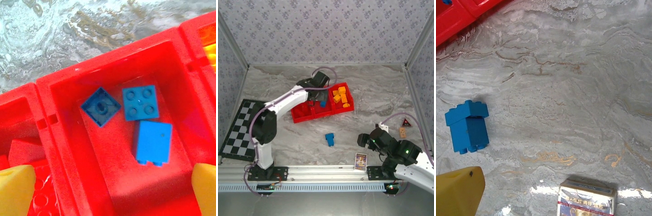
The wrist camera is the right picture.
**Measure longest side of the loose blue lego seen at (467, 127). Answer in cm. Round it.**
about 7 cm

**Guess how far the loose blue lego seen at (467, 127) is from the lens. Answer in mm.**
about 232 mm

